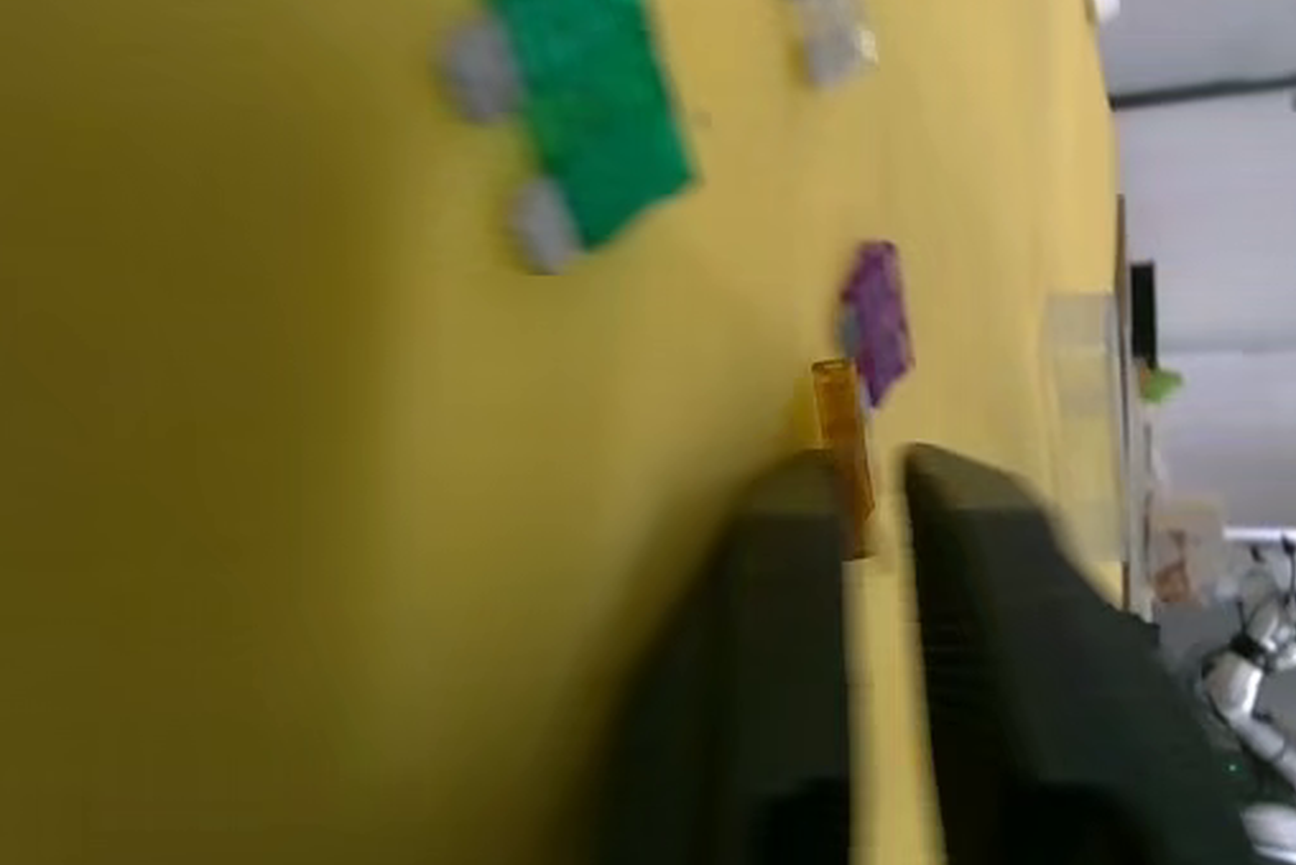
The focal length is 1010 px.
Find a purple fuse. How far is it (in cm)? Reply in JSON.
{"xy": [876, 315], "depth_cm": 13.0}
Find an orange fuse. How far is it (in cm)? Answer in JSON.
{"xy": [840, 450], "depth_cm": 10.6}
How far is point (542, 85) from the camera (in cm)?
6.5
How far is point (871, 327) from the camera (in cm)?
12.9
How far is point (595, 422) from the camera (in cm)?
7.3
